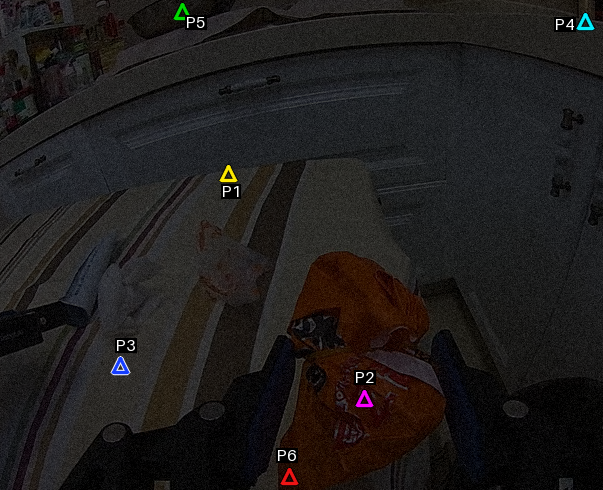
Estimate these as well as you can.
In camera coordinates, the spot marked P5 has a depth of 660 mm.
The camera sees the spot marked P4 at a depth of 203 mm.
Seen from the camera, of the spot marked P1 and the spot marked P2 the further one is the spot marked P1.
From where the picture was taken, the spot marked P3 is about 200 mm away.
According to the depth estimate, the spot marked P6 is 89 mm from the camera.
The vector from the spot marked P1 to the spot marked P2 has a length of 392 mm.
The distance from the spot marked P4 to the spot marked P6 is 423 mm.
